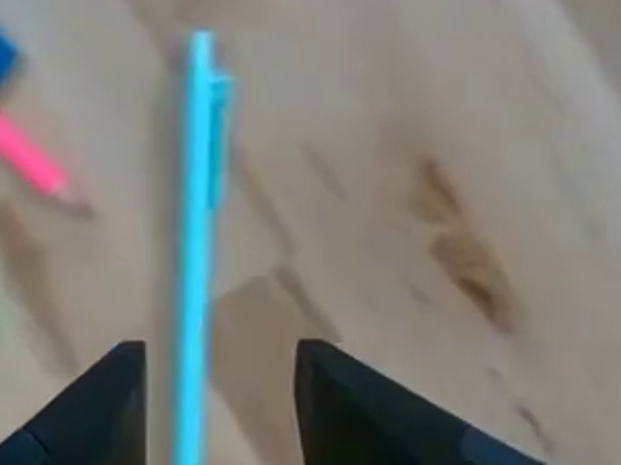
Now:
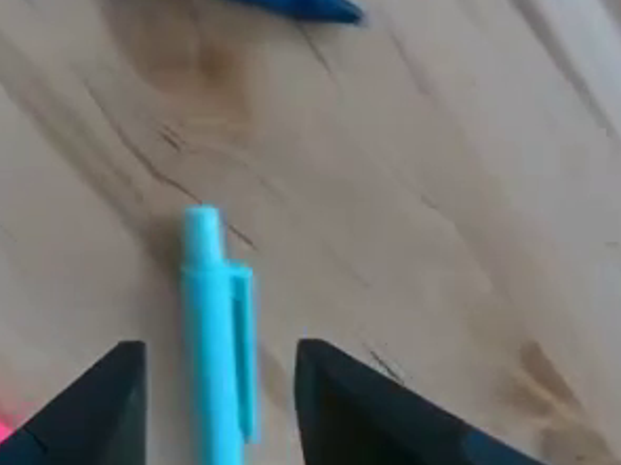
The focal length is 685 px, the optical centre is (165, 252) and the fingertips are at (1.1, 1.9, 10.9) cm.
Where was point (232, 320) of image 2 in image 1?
[210, 116]
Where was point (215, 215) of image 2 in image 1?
[209, 38]
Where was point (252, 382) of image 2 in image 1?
[220, 167]
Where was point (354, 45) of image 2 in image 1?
out of view
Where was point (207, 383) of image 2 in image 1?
[188, 164]
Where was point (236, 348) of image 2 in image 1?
[211, 139]
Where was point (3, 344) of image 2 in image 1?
[70, 119]
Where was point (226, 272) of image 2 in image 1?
[209, 79]
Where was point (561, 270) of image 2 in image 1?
[455, 102]
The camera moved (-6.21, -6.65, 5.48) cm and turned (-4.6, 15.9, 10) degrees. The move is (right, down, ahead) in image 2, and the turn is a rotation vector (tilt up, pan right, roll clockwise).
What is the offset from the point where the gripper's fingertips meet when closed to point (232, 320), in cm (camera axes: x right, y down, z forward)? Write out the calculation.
Match in image 1: (210, 116)
Lens distortion: small
Corrected for the turn = (210, 116) rotated by (4.6, -15.9, -10) degrees = (-13, 64)
Parallax in y = 64 - 320 = -256 px
Pixels from centre = 64 - 252 = -188 px
Depth = (focal length * move down - pixels from centre * move ahead) / parallax = (685 * (-6.65) - (-188) * 5.48) / (-256) = (-4555.25 - (-1030.24)) / (-256) = -3525.01 / (-256) = 13.8 cm
Right of the camera = (x - centre x) * depth / focal length = (232 - 165) * 13.8 / 685 = 1.3 cm
Down from the camera = (y - centre y) * depth / focal length = (320 - 252) * 13.8 / 685 = 1.4 cm
Offset = (right, down, depth) - fingertips = (1.3, 1.4, 13.8) - (1.1, 1.9, 10.9) = (0.2, -0.5, 2.9) cm
Between the fingers? no
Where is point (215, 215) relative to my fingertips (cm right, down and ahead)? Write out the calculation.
Match in image 1: (209, 38)
Lens distortion: small
Corrected for the turn = (209, 38) rotated by (4.6, -15.9, -10) degrees = (-30, -19)
Parallax in x = -30 - 215 = -245 px
Pixels from centre = -30 - 165 = -195 px
Depth = (focal length * move right - pixels from centre * move ahead) / parallax = (685 * (-6.21) - (-195) * 5.48) / (-245) = (-4253.85 - (-1068.6)) / (-245) = -3185.25 / (-245) = 13.0 cm
Right of the camera = (x - centre x) * depth / focal length = (215 - 165) * 13.0 / 685 = 0.9 cm
Down from the camera = (y - centre y) * depth / focal length = (215 - 252) * 13.0 / 685 = -0.7 cm
Offset = (right, down, depth) - fingertips = (0.9, -0.7, 13.0) - (1.1, 1.9, 10.9) = (-0.2, -2.6, 2.1) cm
Between the fingers? no
